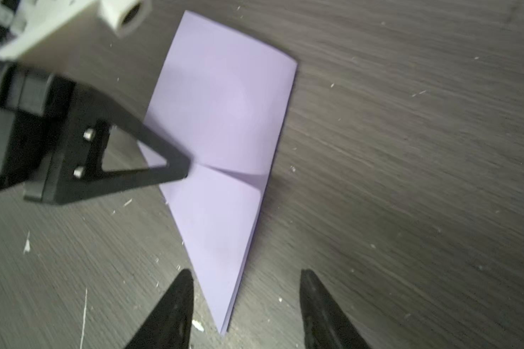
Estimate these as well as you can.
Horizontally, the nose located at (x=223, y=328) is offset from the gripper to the left.
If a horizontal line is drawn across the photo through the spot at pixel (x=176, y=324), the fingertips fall above it.
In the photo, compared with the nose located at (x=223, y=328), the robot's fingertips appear higher.
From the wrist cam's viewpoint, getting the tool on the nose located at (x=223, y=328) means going down.
